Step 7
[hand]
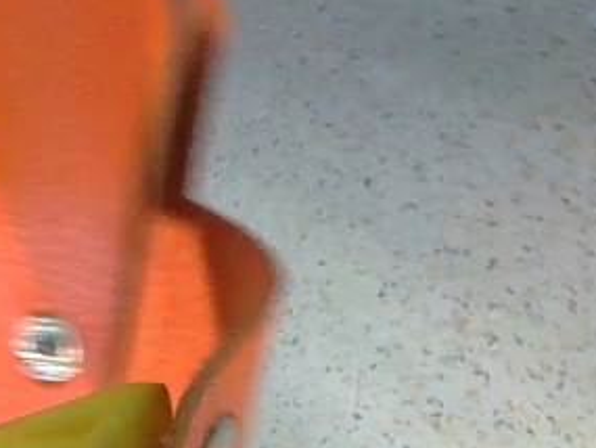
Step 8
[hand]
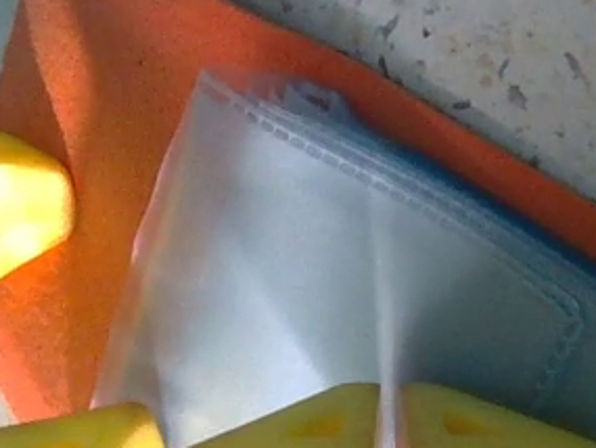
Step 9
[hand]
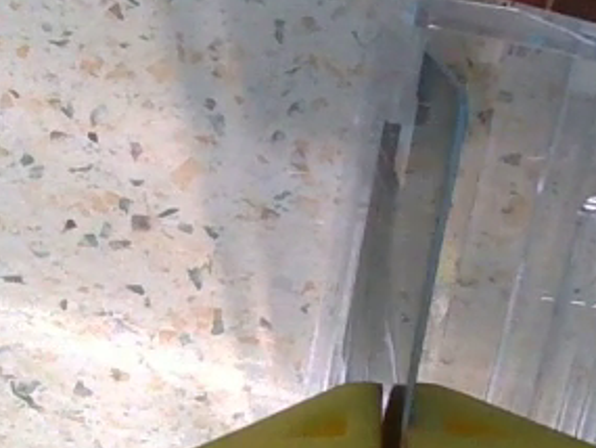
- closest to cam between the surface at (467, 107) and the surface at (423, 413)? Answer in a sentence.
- Pretty sure it's the surface at (423, 413).
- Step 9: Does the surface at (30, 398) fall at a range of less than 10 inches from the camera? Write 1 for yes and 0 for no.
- 1
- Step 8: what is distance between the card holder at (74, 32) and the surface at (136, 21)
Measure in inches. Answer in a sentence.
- I'd say 0.7 inches.
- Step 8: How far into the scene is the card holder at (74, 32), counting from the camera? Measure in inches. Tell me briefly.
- 5.6 inches, roughly.
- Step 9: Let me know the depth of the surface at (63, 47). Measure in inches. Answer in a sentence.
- The surface at (63, 47) sits about 5.1 inches away.
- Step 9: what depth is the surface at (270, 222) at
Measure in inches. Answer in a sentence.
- The depth is 5.3 inches.
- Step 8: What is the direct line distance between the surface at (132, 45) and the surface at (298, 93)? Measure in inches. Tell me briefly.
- Roughly 1.5 inches.
